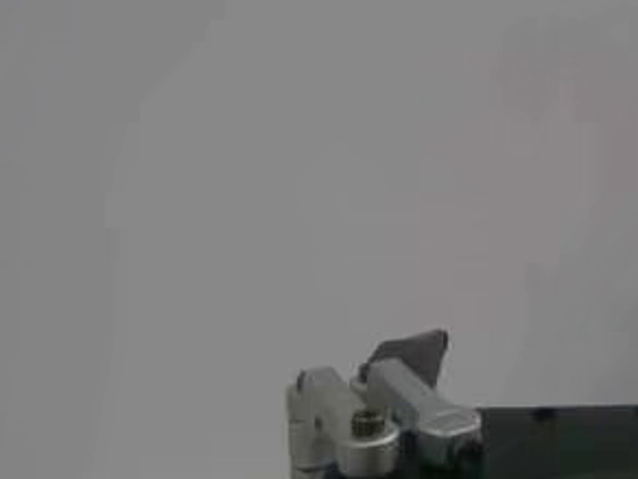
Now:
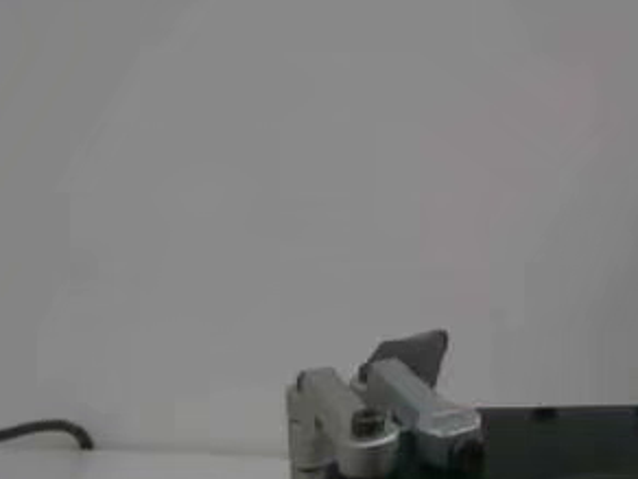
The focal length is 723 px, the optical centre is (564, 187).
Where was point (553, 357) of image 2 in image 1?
hidden
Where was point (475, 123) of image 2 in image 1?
[465, 211]
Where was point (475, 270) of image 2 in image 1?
[468, 368]
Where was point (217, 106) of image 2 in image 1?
[192, 202]
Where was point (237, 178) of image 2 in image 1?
[213, 277]
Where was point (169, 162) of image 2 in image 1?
[141, 263]
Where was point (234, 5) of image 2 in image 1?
[211, 96]
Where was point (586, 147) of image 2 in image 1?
[584, 233]
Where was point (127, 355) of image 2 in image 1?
[94, 472]
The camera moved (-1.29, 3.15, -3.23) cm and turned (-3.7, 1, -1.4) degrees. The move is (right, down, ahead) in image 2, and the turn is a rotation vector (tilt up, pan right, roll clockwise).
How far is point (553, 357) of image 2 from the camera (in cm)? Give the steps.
Match in image 1: hidden, so can't triangulate
Depth ~ 57.7 cm
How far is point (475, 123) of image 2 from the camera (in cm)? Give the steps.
Match in image 1: (465, 211)
Lens distortion: small
Without the rotation = (465, 211) rotated by (3.7, -1, 1.4) degrees = (452, 162)
Disparity in y = 162 - 123 = 39 px
Pixels from centre = 162 - 187 = -25 px
Depth = (focal length * move down - pixels from centre * move ahead) / disparity = (723 * 3.15 - (-25) * (-3.23)) / 39 = (2277.45 - 80.75) / 39 = 2196.7 / 39 = 56.3 cm
